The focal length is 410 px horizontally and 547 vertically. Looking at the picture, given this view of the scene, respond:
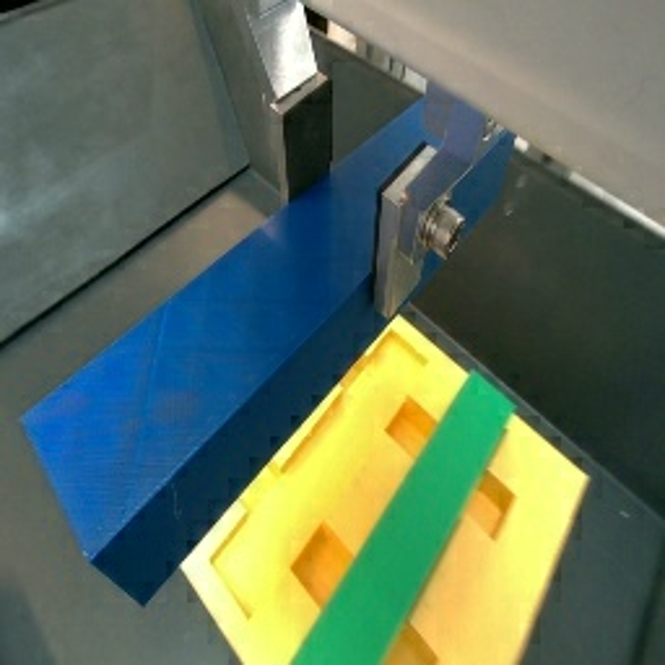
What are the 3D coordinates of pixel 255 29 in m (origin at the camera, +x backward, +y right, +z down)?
(-0.116, -0.020, -0.065)

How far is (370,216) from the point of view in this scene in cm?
14.0

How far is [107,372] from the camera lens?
10.9 cm

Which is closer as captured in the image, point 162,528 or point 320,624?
point 162,528

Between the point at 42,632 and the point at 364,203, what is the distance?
32.2 cm

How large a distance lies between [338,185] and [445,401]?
0.217 metres

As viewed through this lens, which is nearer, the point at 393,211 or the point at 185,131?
the point at 393,211

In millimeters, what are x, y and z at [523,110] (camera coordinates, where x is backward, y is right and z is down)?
(-58, 29, -24)

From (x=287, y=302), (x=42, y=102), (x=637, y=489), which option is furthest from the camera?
(x=42, y=102)

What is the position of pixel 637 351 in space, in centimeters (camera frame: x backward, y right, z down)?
(-31.1, 24.2, 1.2)

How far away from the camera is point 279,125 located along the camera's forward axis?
0.129 meters

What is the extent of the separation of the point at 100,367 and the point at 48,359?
0.352 metres

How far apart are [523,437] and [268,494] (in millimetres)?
197

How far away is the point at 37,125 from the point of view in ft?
1.367

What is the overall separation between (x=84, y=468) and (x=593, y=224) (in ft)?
1.129

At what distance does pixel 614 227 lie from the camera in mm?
295

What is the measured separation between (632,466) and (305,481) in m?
0.281

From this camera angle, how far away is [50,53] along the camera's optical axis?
16.74 inches

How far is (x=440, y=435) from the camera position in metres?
0.281

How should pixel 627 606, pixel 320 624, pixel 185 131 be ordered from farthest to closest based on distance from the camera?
pixel 185 131, pixel 627 606, pixel 320 624

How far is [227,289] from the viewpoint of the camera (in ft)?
0.409

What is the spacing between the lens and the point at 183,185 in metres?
0.494

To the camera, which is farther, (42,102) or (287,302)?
(42,102)
